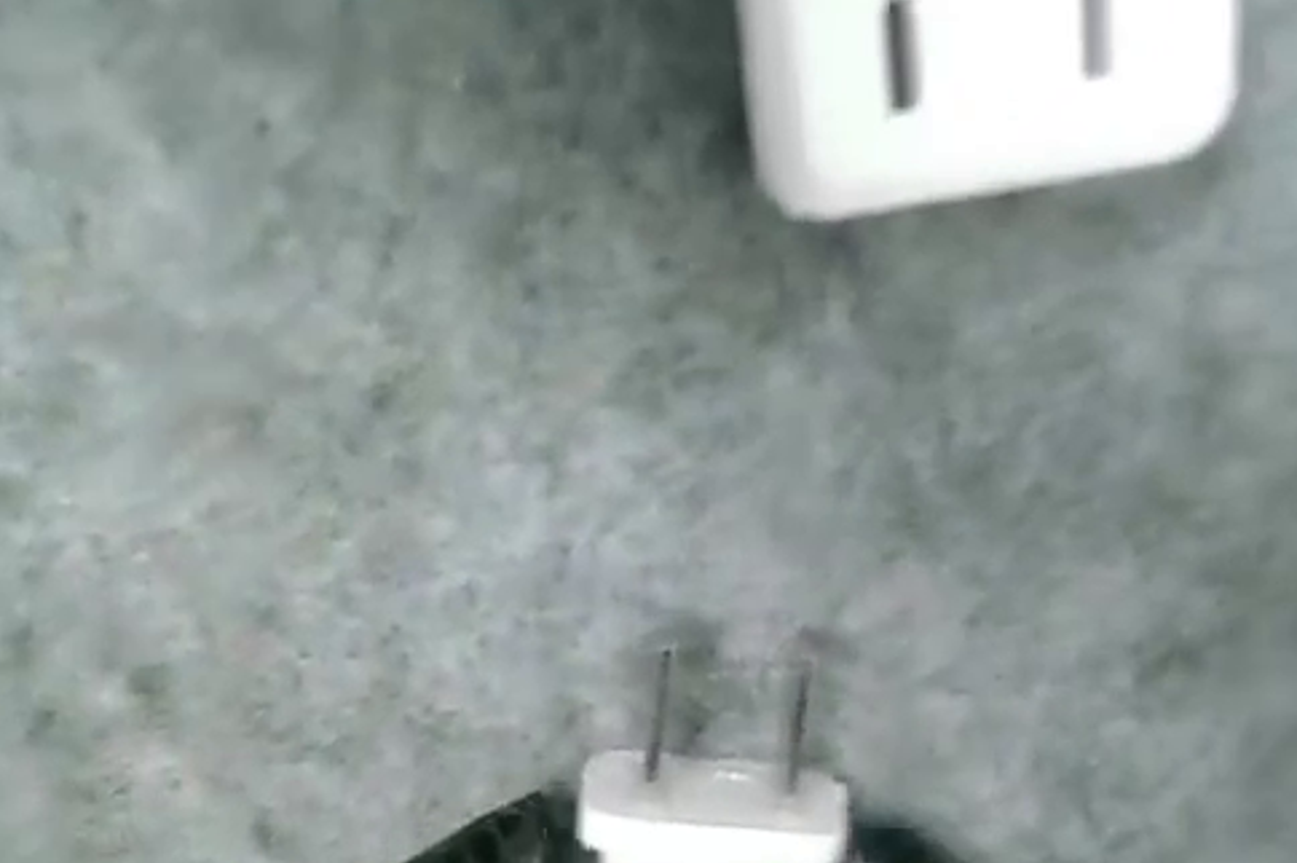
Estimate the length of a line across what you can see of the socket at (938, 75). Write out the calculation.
Physical size ≈ 3.0 cm
Edges: (743, 75), (1239, 75)
Size in the image = 1239 - 743 = 496 px
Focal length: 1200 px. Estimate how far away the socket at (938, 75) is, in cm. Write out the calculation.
Distance from the camera = focal length * physical size / size in the image = 1200 * 3.0 / 496 = 7.3 cm
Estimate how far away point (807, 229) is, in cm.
9.7
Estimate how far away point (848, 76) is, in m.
0.074
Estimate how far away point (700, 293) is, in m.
0.100
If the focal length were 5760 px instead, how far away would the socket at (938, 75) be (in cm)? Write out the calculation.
Distance from the camera = focal length * physical size / size in the image = 5760 * 3.0 / 496 = 34.8 cm
